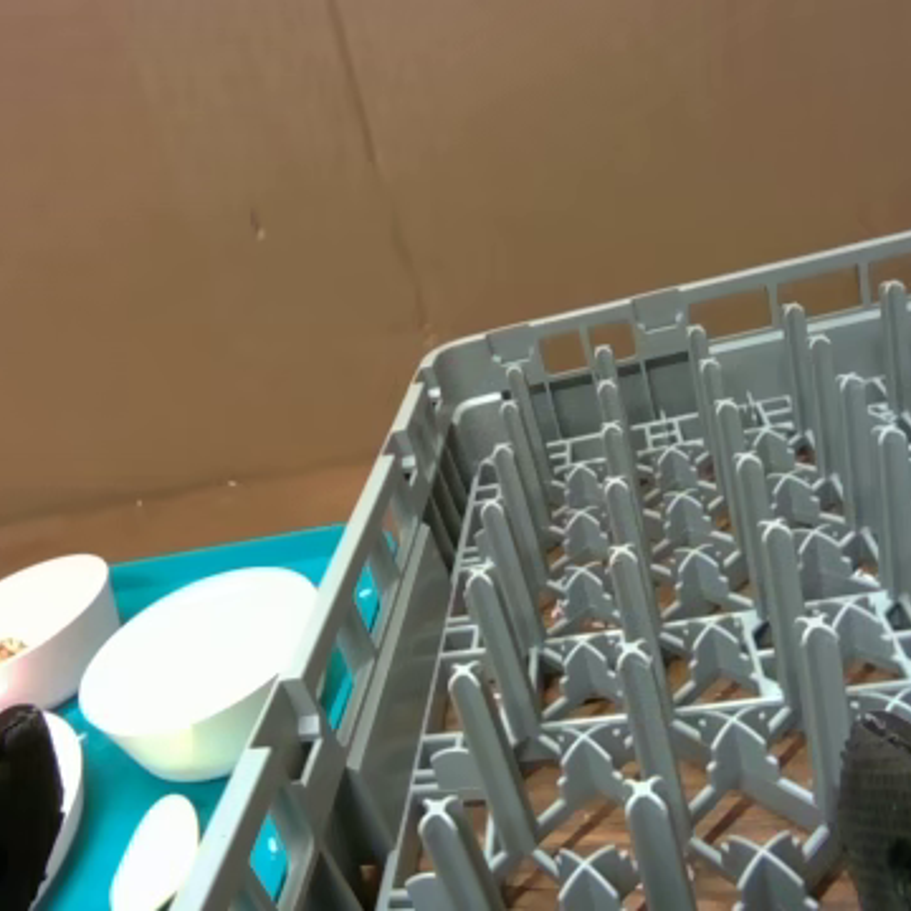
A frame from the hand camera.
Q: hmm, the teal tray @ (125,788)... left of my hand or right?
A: left
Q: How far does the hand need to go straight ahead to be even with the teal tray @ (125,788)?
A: 21.4 cm
